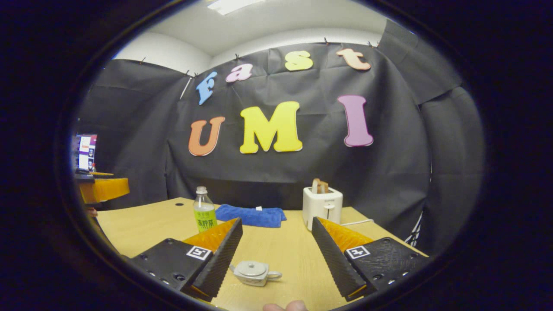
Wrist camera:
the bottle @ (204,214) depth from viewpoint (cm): 30.0
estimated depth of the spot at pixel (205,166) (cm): 79.5
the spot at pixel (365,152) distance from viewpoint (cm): 56.7
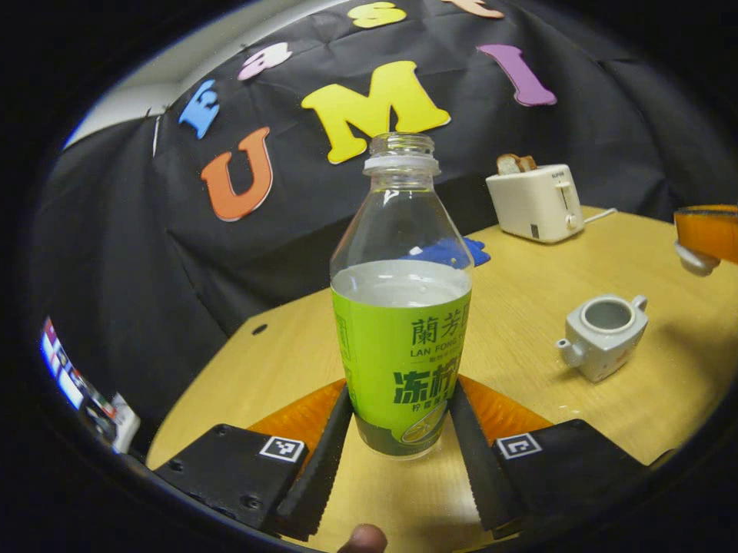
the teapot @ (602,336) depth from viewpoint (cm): 10.0
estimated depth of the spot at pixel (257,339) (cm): 52.1
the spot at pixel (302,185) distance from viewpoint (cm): 58.3
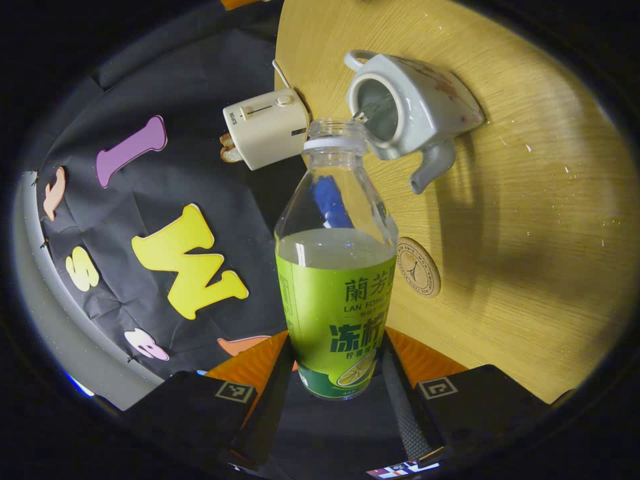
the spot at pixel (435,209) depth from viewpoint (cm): 17.8
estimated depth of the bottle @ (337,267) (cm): 8.1
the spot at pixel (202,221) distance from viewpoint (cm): 50.4
